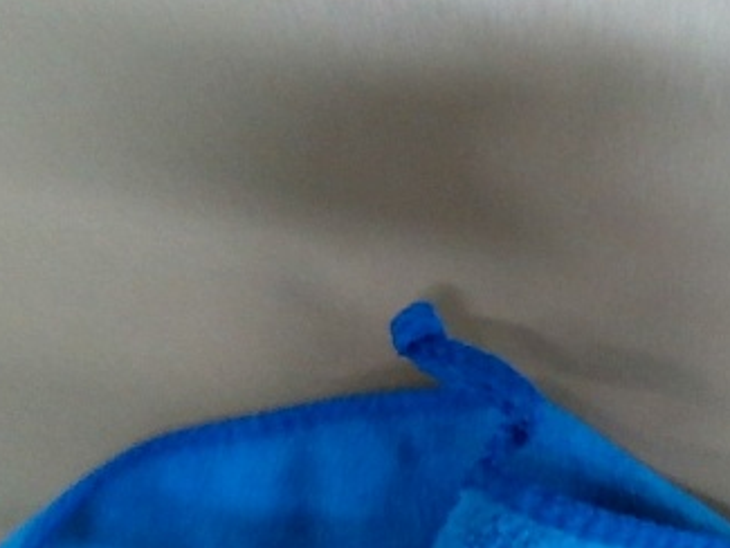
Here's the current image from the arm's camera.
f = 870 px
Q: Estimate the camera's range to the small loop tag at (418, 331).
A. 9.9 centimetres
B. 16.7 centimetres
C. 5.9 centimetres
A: B
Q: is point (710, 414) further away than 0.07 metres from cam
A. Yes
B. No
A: A
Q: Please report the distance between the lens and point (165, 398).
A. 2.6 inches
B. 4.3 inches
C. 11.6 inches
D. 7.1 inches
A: D
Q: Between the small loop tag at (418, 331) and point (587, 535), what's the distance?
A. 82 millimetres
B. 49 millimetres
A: B
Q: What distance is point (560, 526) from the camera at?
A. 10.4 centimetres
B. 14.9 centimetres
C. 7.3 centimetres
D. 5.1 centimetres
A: B
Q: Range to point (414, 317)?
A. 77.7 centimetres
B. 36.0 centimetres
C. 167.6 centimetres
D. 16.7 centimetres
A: D
